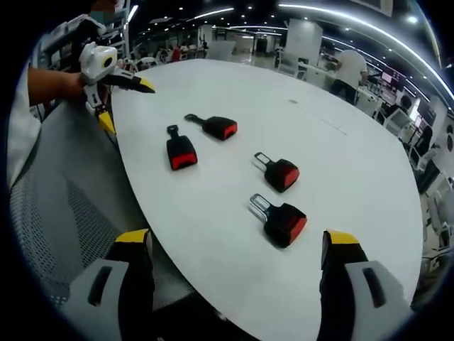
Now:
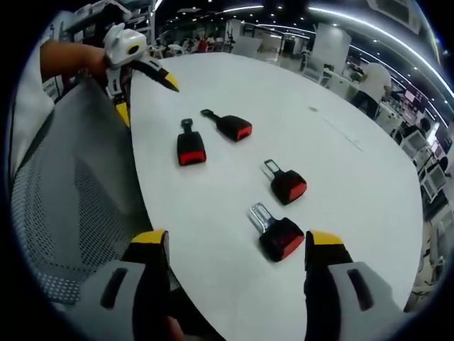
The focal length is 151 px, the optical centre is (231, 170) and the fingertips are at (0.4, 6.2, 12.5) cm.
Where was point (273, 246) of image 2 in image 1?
[279, 232]
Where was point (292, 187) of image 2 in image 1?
[286, 175]
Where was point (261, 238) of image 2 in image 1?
[265, 227]
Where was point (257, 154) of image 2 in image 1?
[245, 149]
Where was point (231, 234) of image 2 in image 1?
[235, 228]
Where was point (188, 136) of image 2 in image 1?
[176, 140]
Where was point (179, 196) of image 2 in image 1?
[176, 199]
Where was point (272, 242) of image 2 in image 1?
[278, 228]
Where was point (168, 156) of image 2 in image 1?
[159, 163]
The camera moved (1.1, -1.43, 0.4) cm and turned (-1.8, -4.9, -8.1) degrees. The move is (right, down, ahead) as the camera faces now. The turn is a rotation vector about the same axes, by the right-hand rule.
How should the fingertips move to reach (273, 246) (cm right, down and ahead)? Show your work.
Match in image 1: (279, 232)
Lens distortion: too large to triangulate
Depth: about 17.4 cm
Right of the camera: about 5.5 cm
Down from the camera: about 9.9 cm
From the fingertips = (right, down, depth) - fingertips = (5.5, 9.9, 17.4) - (0.4, 6.2, 12.5) = (5.1, 3.7, 4.9) cm
Between the fingers? no
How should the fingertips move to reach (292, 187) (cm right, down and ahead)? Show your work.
Match in image 1: (286, 175)
Lens distortion: small
With the camera's turn undone = (286, 175) rotated by (1.8, 4.9, 8.1) degrees = (300, 179)
Shift in x = 300 - 292 = 8 px, too small to triangulate
Depth: about 23.1 cm
Right of the camera: about 10.0 cm
Down from the camera: about 2.9 cm
From the fingertips = (right, down, depth) - fingertips = (10.0, 2.9, 23.1) - (0.4, 6.2, 12.5) = (9.6, -3.3, 10.6) cm
Between the fingers? no
